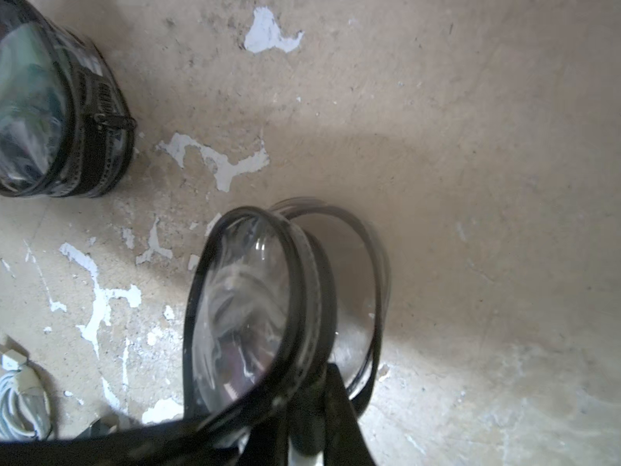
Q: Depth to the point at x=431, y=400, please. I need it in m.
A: Depth: 0.128 m.
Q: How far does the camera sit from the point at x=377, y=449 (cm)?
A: The point at x=377, y=449 sits about 13.5 cm away.
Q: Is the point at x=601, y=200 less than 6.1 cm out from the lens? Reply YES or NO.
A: NO
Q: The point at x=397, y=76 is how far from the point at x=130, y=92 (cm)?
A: Roughly 15.0 cm.
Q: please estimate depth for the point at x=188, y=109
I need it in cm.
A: 14.4 cm from the camera.
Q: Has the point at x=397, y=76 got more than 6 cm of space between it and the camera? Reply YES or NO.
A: YES
